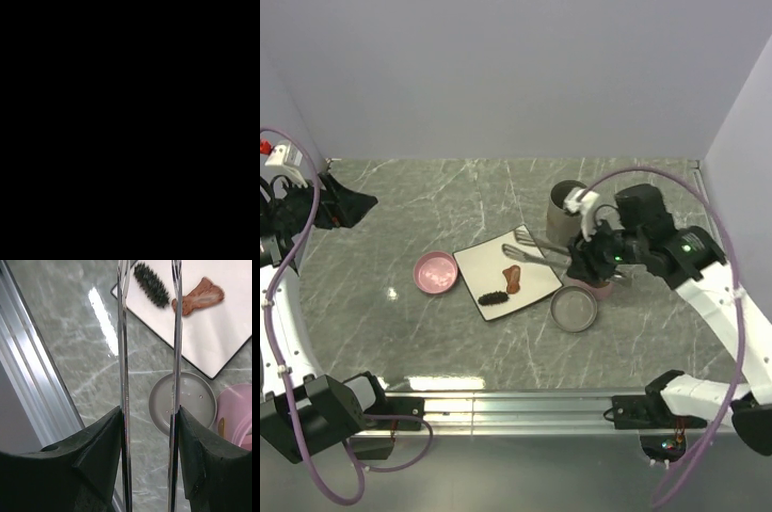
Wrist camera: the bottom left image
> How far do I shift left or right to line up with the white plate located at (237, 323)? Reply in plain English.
The side-to-side move that centers the gripper on the white plate located at (237, 323) is 12.9 cm right.
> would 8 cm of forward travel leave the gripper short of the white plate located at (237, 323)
yes
